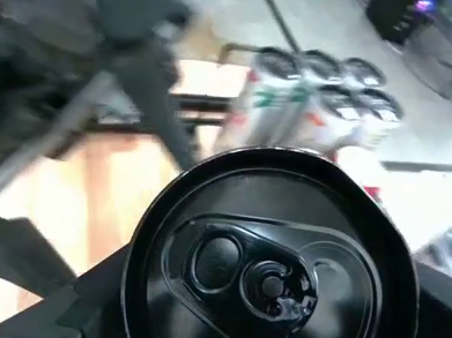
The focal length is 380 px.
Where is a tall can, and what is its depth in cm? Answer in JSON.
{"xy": [326, 130], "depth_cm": 39.9}
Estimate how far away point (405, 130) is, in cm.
246.5
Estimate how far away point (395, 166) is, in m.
2.175
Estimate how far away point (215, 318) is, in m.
0.073
